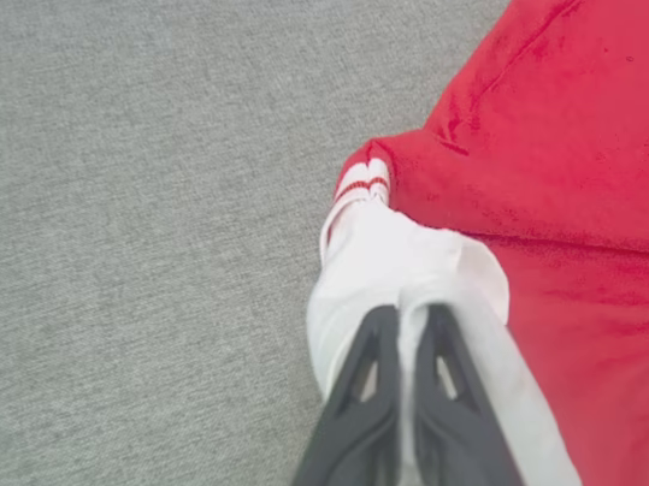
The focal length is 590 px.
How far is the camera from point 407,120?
0.246m

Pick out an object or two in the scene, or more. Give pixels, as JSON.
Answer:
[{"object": "white sleeve", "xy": [394, 273]}]

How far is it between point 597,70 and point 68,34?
0.231 meters

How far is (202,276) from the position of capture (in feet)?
0.704

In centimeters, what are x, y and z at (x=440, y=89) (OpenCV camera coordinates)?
(5.0, -6.7, 25.4)

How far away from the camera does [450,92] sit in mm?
246

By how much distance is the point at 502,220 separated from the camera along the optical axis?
217 mm

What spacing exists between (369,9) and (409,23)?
2.0cm

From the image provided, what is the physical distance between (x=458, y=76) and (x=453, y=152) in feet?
0.142

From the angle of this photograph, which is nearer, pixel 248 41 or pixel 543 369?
pixel 543 369

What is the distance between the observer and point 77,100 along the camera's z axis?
0.251m

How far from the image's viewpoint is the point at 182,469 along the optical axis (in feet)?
0.616

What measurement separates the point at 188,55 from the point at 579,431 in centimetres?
21.3

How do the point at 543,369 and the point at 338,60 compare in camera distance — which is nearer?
the point at 543,369

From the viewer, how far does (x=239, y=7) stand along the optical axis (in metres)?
0.277

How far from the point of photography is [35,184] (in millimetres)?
232

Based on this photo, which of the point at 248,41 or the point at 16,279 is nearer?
the point at 16,279

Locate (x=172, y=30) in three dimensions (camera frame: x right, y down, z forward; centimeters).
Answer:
(-6.2, -9.0, 26.9)
